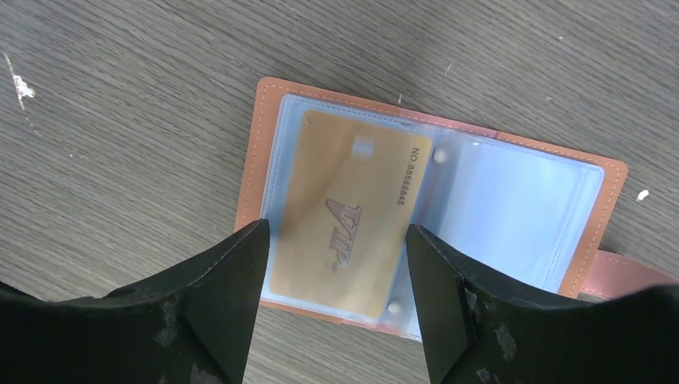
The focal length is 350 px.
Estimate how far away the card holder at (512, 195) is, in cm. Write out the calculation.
Real span ≈ 16.2 cm
Edges: (242, 185), (589, 265)
Span in the image = √((589 - 242)² + (265 - 185)²) = 356 px
Depth = focal length · real span / span in the image = 350 · 16.2 / 356 = 15.9 cm
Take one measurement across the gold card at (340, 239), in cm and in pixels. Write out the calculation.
Real span ≈ 8.6 cm
Edges: (324, 305), (369, 124)
Span in the image = √((369 - 324)² + (305 - 124)²) = 187 px
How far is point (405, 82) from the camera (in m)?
0.144
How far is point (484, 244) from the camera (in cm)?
15.2
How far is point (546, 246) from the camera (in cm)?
15.2
